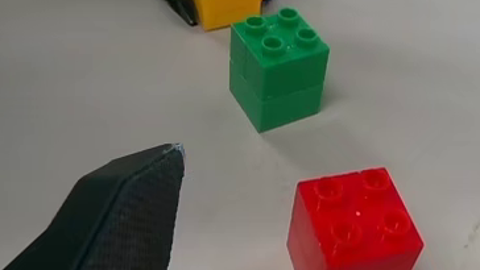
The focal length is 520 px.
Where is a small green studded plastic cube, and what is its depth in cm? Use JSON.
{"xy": [281, 57], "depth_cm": 20.4}
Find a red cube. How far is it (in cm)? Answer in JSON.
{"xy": [354, 239], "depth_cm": 14.7}
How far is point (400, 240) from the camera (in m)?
0.15
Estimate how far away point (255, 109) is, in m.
0.22
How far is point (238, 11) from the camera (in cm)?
26.5
